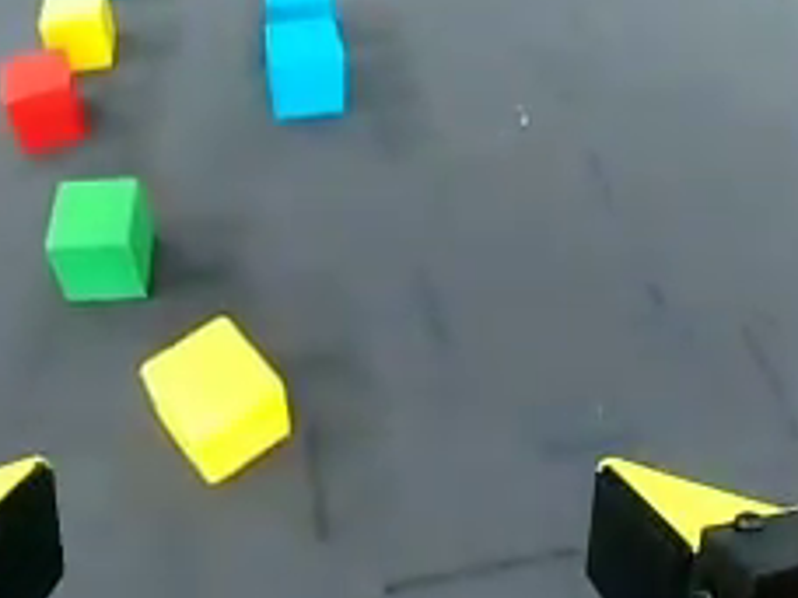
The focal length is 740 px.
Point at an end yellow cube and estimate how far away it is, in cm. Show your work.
Pixel: (218, 396)
Edge pixels: (170, 432), (272, 364)
Span in pixels = √((272 - 170)² + (432 - 364)²) = 123 px
Real span ≈ 3.3 cm
Distance from the camera = focal length · real span / span in pixels = 740 · 3.3 / 123 = 19.9 cm
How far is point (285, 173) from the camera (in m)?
0.290
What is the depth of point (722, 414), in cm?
21.6
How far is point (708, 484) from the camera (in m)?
0.200
